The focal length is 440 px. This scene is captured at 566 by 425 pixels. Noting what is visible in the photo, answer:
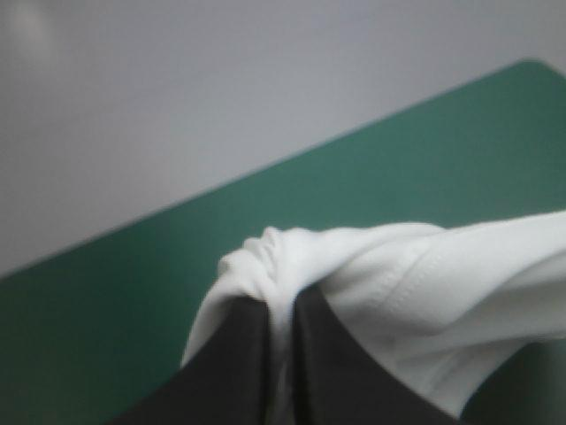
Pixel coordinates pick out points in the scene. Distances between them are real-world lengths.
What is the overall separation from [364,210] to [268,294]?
58.5 cm

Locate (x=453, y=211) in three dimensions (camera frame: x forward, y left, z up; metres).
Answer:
(0.653, -0.258, -0.030)

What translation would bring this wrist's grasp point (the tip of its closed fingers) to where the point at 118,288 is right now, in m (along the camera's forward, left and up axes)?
(0.508, 0.232, -0.108)

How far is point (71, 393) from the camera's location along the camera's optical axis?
1.756 feet

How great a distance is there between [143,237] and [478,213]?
50.6 cm

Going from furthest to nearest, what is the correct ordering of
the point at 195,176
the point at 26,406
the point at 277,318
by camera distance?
the point at 195,176, the point at 26,406, the point at 277,318

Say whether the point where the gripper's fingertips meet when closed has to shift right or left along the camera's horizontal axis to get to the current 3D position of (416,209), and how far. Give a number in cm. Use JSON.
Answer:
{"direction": "right", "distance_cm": 20.5}

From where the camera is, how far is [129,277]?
25.13 inches

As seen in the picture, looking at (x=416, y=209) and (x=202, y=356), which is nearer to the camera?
(x=202, y=356)

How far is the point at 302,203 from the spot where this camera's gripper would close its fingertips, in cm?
57.8

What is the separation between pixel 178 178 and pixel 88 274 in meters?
0.212

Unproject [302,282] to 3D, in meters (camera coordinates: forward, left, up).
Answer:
(0.109, -0.006, -0.023)

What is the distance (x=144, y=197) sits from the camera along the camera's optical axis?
0.744 meters

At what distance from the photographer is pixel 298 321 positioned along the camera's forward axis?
9.3 centimetres

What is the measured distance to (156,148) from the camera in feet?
2.696

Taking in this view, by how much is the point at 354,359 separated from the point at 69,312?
62.9 centimetres

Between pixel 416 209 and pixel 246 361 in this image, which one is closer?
pixel 246 361

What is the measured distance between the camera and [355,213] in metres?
0.671

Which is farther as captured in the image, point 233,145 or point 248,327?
point 233,145

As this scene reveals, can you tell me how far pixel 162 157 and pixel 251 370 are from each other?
2.517ft

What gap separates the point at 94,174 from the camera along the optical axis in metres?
0.792

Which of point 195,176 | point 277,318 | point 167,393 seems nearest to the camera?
point 167,393

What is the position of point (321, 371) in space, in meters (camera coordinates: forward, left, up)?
(0.073, -0.007, -0.030)

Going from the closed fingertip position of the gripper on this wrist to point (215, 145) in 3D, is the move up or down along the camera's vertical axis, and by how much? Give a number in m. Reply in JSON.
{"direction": "up", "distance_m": 0.115}

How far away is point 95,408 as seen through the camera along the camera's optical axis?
0.522m

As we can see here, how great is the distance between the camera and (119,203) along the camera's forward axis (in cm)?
74.0

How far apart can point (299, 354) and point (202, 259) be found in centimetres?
57.2
